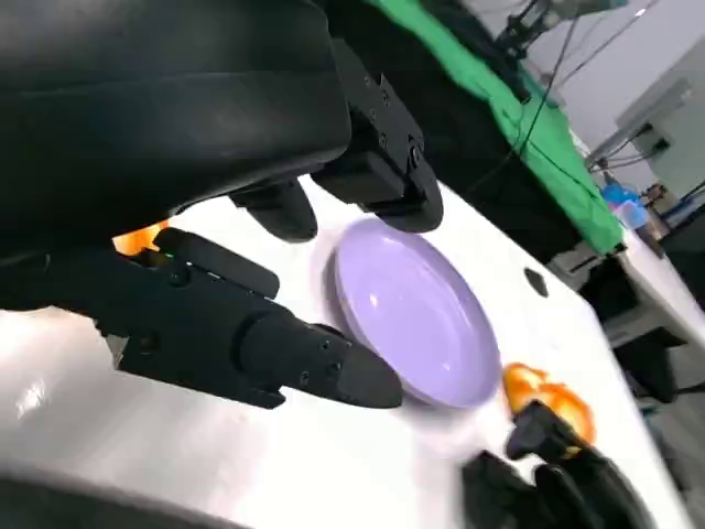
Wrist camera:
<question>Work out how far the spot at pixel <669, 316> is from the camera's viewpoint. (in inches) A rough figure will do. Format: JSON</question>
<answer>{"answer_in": 46}</answer>
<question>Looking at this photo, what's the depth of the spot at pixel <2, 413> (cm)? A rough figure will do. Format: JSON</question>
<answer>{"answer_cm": 18}</answer>
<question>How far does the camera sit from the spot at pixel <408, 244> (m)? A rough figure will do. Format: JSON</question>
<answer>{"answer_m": 0.47}</answer>
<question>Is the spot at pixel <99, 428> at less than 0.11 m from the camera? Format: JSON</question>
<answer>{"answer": false}</answer>
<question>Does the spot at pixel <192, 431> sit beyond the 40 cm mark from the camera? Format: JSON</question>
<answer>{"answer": false}</answer>
